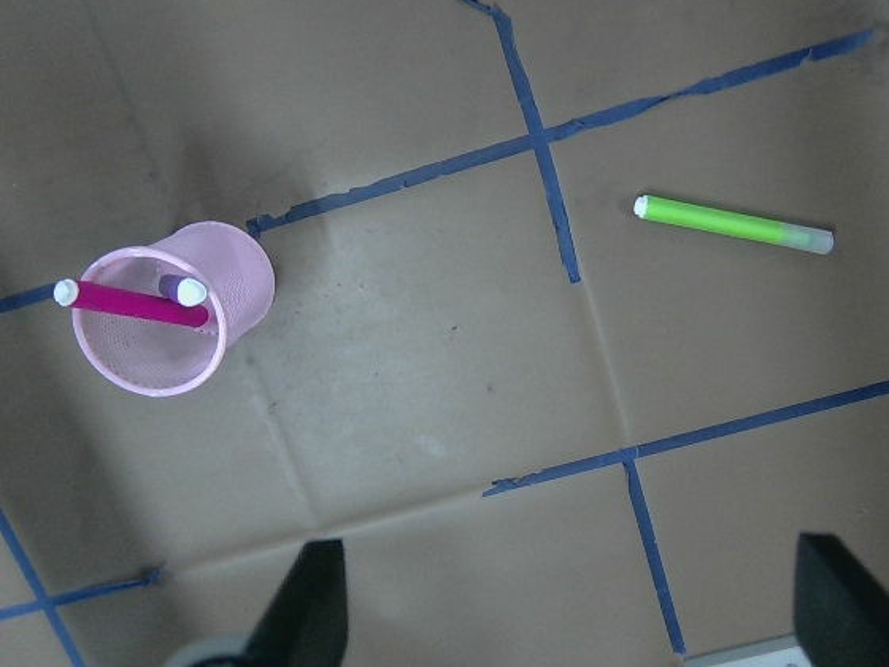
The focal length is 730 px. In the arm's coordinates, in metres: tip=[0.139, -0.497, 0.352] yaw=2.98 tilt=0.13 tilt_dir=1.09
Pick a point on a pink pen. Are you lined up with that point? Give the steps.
Pink pen: at (83, 294)
Where the gripper would land: (549, 261)
Error right in the picture ≈ -0.257 m
Error up in the picture ≈ 0.005 m (measured in the arm's xy plane; from this camera angle, the point appears below the landing spot)
Picture right, in the arm's axes = (cos(yaw), sin(yaw)) = (cos(2.98), sin(2.98)) = (-0.987, 0.161)
Picture up, in the arm's axes = (-sin(yaw), cos(yaw)) = (-0.161, -0.987)
Move = error right × picture right + error up × picture up = -0.257 × (-0.987, 0.161) + 0.005 × (-0.161, -0.987) = (0.253, -0.046) m
Goal = tip + move = (0.139, -0.497) + (0.253, -0.046) = (0.392, -0.543) m
Length of the move = √(0.253² + (-0.046)²) = 0.257 m
Lined up (within 0.02 m)? 0.257 ≥ 0.02, so no
